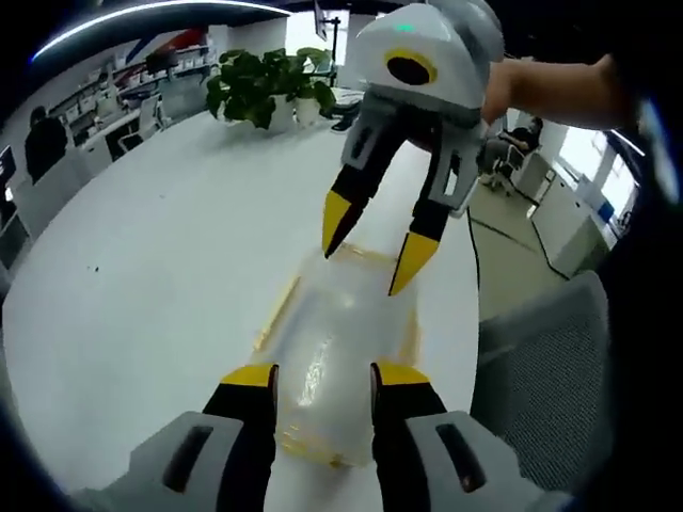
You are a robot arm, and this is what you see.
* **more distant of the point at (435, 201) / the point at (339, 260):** The point at (339, 260).
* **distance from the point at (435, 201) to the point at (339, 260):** 183 millimetres.
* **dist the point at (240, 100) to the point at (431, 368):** 688 millimetres.
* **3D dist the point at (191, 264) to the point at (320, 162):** 342 millimetres.
